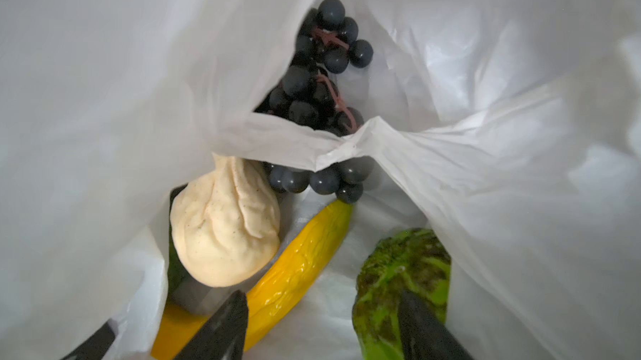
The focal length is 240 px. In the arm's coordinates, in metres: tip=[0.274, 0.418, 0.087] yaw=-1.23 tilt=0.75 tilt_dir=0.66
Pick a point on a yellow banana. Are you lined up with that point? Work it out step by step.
Yellow banana: at (300, 265)
Spot straight below the gripper: (353, 268)
Error right in the image: about -0.028 m
Error up in the image: about 0.005 m
Image right, in the arm's axes = (cos(yaw), sin(yaw)) = (cos(-1.23), sin(-1.23)) = (0.334, -0.942)
Image up, in the arm's axes = (-sin(yaw), cos(yaw)) = (0.942, 0.334)
Move = error right * image right + error up * image up = -0.028 * (0.334, -0.942) + 0.005 * (0.942, 0.334) = (-0.005, 0.028) m
Goal = tip + move = (0.274, 0.418) + (-0.005, 0.028) = (0.269, 0.446) m
Distance to move = sqrt((-0.005)^2 + 0.028^2) = 0.028 m
Lined up (within 0.02 m)? 0.028 >= 0.02, so no
